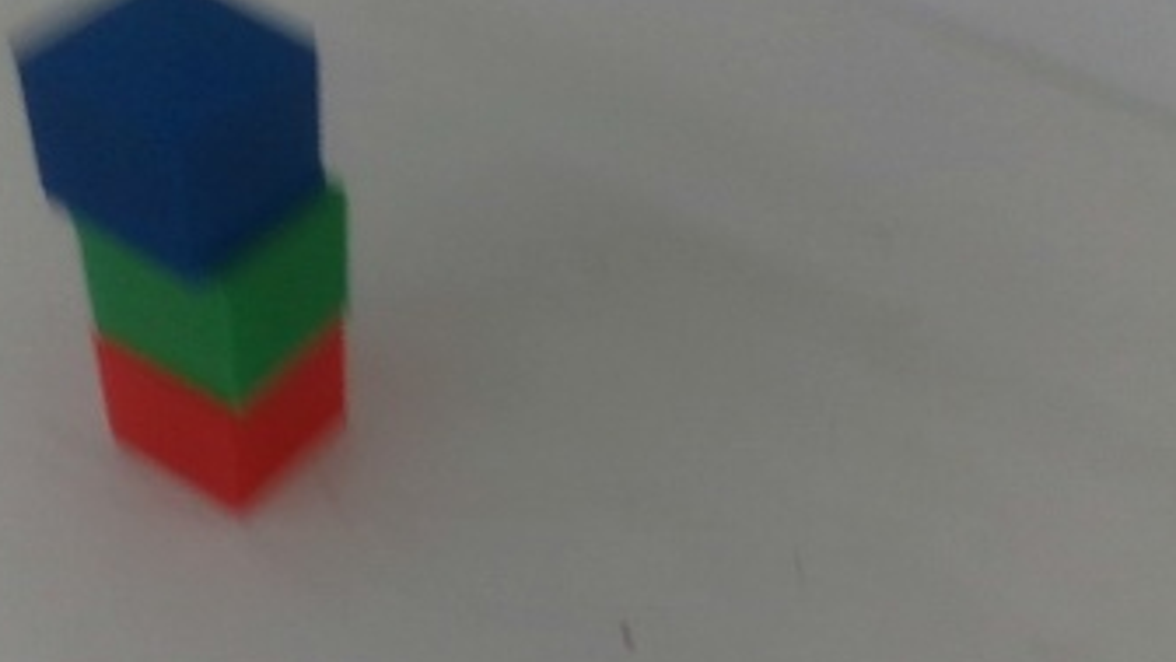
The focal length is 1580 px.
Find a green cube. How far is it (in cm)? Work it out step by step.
Pixel: (218, 331)
Edges: (95, 323), (345, 289)
Size in pixels = √((345 − 95)² + (323 − 289)²) = 252 px
Physical size ≈ 6.8 cm
Distance = focal length × physical size / size in pixels = 1580 × 6.8 / 252 = 42.6 cm
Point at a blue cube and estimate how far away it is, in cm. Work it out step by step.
Pixel: (169, 92)
Edges: (34, 38), (312, 193)
Size in pixels = √((312 − 34)² + (193 − 38)²) = 318 px
Physical size ≈ 7.6 cm
Distance = focal length × physical size / size in pixels = 1580 × 7.6 / 318 = 37.8 cm
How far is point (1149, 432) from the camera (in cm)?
52.5
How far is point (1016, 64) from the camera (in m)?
0.64
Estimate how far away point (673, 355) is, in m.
0.52
